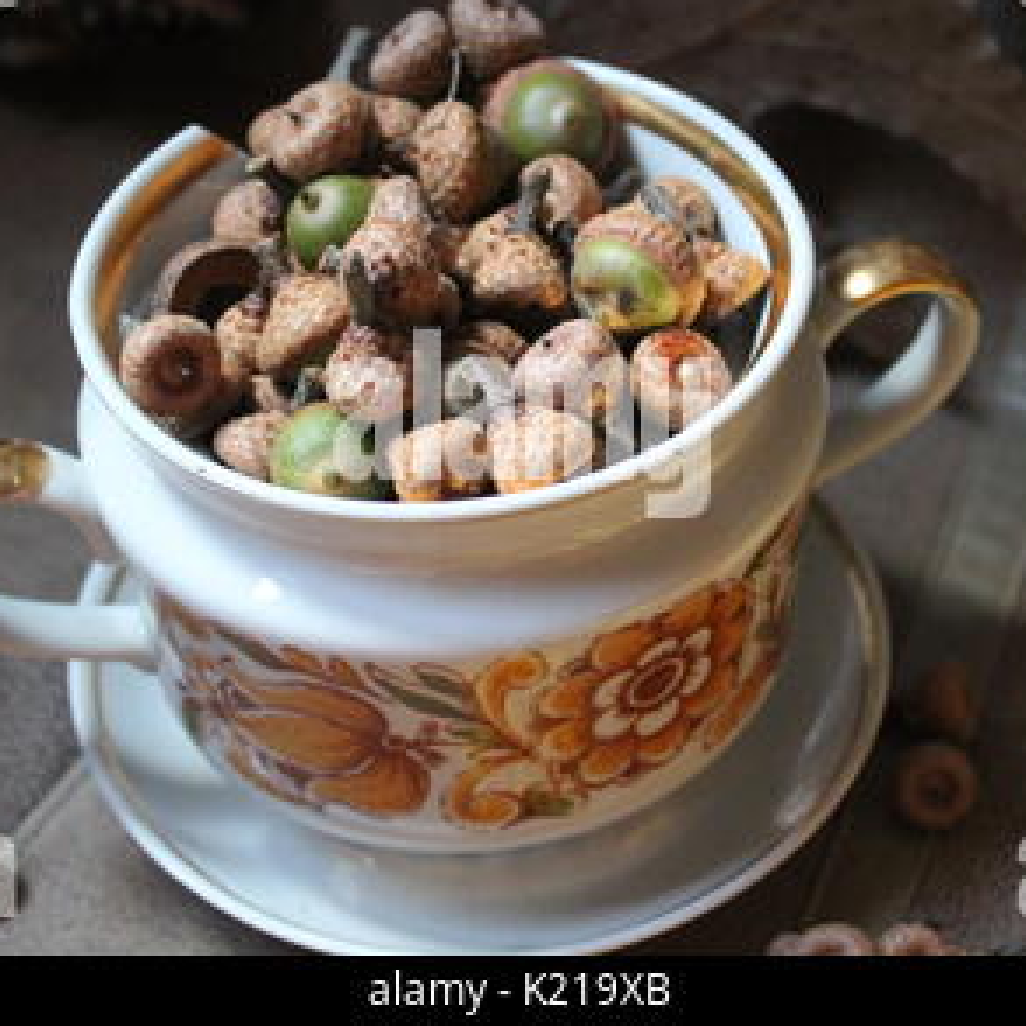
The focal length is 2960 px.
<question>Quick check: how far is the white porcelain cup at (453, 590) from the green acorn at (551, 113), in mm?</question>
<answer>84 millimetres.</answer>
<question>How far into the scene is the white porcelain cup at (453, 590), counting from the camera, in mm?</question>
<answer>427 millimetres.</answer>
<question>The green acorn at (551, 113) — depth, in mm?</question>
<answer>465 millimetres.</answer>
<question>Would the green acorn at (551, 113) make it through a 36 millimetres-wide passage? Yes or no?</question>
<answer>Yes.</answer>
